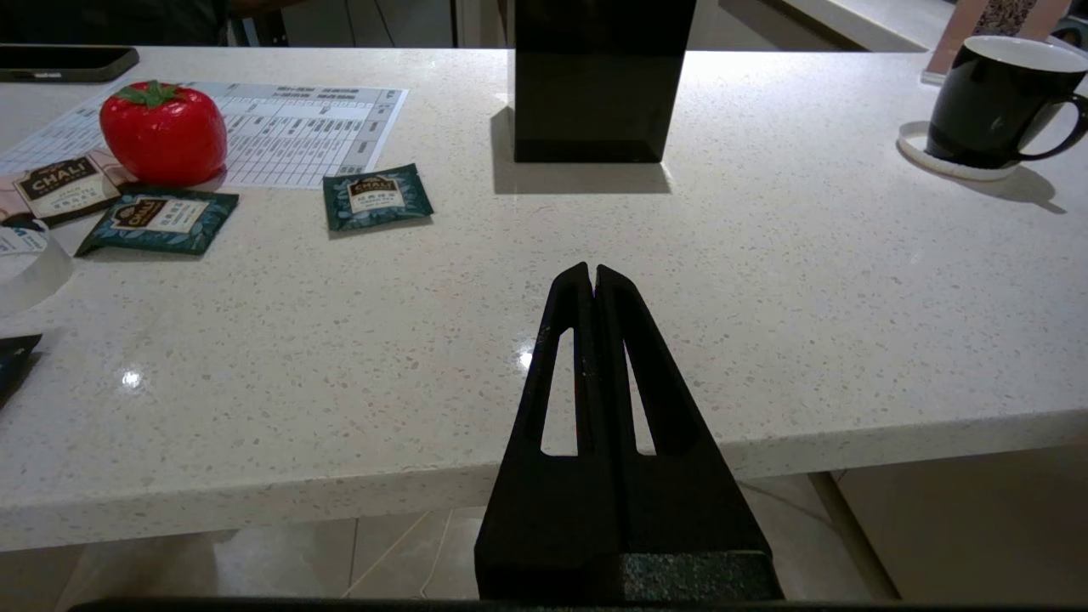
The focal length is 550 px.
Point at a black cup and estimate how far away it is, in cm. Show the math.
Position in the image: (1014, 77)
Opposite edges: (1003, 166), (1021, 39)
Size in the image = sqrt((1021 - 1003)**2 + (166 - 39)**2) = 128 px
Real size ~ 10.8 cm
Distance = focal length * real size / size in the image = 550 * 10.8 / 128 = 46.4 cm
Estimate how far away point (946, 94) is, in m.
0.478
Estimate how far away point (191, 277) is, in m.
0.344
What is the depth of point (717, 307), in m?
0.343
